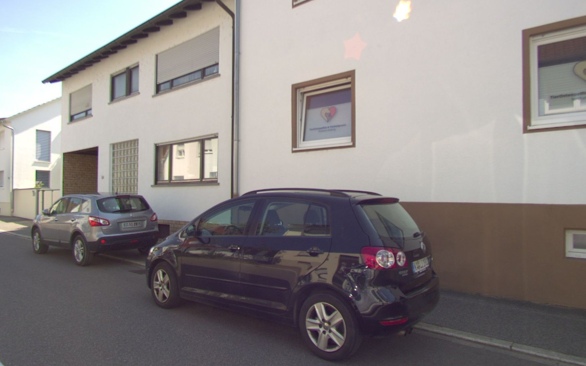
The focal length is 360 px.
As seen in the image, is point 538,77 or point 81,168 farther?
point 81,168

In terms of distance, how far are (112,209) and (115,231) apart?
3.03 feet

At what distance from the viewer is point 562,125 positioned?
4823 mm

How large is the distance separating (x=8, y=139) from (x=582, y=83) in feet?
98.2

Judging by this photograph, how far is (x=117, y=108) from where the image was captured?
41.5 feet

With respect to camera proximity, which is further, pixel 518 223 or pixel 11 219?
pixel 11 219

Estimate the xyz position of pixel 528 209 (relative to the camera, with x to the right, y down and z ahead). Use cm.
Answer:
(317, 34, 499)

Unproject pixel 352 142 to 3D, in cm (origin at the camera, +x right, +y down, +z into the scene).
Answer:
(107, -73, 661)

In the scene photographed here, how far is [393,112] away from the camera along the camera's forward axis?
6180mm

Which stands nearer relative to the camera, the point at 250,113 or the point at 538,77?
the point at 538,77

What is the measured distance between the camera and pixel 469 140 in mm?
5483

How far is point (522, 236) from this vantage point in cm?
502

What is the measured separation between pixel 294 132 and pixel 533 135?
4.04 metres

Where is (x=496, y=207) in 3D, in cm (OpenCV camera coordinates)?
(287, 34, 522)

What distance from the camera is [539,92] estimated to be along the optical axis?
5.12 metres

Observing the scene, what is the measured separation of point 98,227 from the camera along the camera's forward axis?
7.47m

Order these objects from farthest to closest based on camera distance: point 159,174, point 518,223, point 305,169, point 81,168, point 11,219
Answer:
point 11,219 > point 81,168 > point 159,174 > point 305,169 > point 518,223

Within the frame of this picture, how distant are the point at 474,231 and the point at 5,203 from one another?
29.3 metres

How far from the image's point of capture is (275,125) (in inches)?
303

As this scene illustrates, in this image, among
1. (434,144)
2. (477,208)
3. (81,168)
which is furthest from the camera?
(81,168)

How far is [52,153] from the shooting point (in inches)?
1000

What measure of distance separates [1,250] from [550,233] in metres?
12.5

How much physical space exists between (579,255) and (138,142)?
11.3 meters
